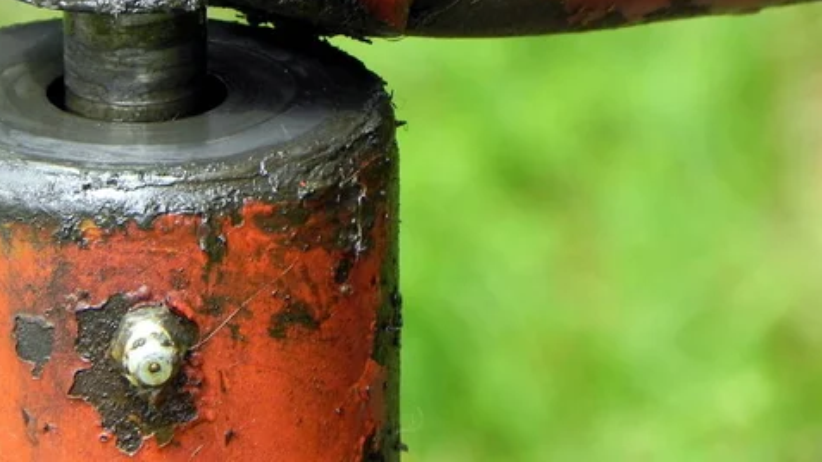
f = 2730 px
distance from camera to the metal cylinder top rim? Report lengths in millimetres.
325 mm
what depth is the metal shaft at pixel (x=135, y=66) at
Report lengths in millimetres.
334 mm
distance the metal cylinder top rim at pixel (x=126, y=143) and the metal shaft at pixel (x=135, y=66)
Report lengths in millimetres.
13 mm
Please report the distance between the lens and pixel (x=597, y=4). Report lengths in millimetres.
354 mm
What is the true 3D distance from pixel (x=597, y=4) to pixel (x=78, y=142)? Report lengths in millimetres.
73 mm
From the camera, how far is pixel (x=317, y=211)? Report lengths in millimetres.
322 mm
